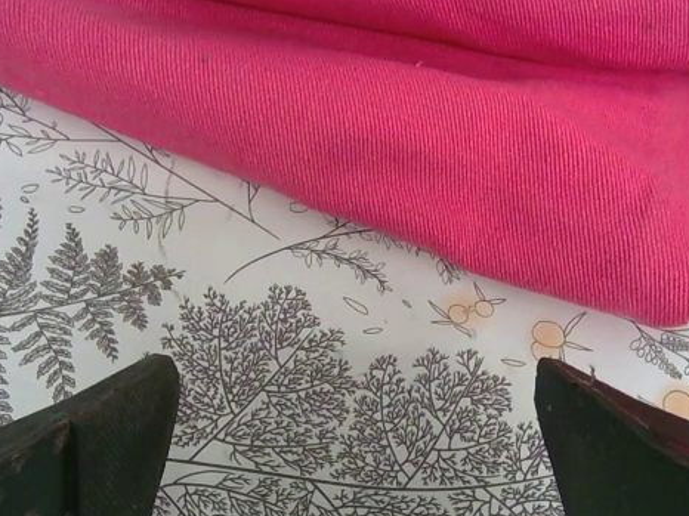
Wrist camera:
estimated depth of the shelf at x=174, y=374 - Can't see any shelf.
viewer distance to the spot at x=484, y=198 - 18.3cm.
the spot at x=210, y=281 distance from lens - 18.3cm.
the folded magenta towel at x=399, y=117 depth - 18.0cm.
